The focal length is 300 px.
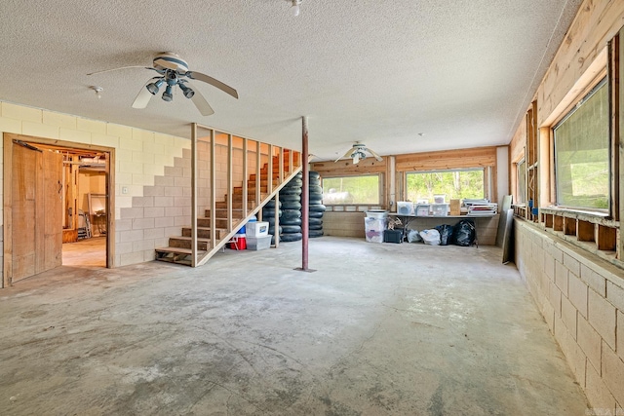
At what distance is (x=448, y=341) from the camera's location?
86.8 inches

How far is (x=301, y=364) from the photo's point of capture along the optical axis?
6.23 ft

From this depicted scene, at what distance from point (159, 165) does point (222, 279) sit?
282cm

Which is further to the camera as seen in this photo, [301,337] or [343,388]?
[301,337]

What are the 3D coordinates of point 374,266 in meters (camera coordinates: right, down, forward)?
(1.01, 0.94, 4.76)

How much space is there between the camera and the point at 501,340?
221 centimetres

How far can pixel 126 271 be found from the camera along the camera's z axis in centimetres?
452

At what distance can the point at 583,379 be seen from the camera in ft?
5.38

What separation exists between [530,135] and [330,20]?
3291 mm

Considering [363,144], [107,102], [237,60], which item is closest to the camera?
[237,60]

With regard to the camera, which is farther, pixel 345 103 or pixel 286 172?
pixel 286 172

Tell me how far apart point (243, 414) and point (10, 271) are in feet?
13.9

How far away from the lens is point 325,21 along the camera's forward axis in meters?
2.16

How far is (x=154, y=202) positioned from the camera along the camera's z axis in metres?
5.43

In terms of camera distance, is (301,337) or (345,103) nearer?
(301,337)

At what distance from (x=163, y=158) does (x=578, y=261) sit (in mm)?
5944

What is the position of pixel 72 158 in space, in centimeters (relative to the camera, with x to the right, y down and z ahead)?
(-670, -139, 826)

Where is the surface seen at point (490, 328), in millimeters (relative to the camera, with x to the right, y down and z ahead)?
(1462, 988, 2412)

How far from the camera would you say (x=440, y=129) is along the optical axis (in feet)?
17.7

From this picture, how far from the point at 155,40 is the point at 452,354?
10.7 feet

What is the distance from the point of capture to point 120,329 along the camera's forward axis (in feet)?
7.98

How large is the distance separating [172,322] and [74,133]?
3.63m

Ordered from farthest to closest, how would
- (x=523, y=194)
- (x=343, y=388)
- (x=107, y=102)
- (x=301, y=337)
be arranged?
(x=523, y=194), (x=107, y=102), (x=301, y=337), (x=343, y=388)
